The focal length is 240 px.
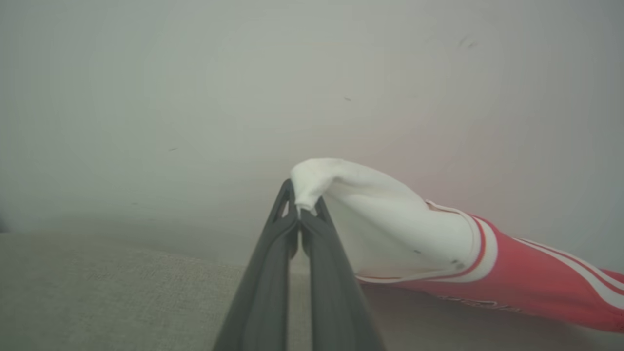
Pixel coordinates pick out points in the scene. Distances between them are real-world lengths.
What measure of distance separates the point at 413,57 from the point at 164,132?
1.085 ft

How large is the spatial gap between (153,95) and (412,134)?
0.34m

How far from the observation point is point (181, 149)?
0.33m

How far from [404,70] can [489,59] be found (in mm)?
99

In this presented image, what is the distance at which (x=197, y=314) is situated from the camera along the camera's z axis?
198 mm

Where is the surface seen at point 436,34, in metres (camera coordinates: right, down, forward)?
(0.142, -0.150, 0.264)

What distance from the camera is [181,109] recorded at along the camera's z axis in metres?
0.31

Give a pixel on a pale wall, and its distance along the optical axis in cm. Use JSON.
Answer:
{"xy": [194, 87], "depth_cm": 29.5}

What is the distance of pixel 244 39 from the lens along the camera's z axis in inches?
10.67

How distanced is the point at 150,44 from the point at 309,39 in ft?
0.61

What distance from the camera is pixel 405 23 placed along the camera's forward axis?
260 mm

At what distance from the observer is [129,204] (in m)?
0.38

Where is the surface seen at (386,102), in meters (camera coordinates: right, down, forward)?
(0.095, -0.081, 0.297)

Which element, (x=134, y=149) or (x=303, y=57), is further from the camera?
(x=134, y=149)

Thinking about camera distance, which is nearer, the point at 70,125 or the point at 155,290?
the point at 155,290

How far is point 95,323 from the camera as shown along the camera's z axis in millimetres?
171

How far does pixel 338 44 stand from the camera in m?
0.27

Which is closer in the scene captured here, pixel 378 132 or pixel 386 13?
pixel 386 13
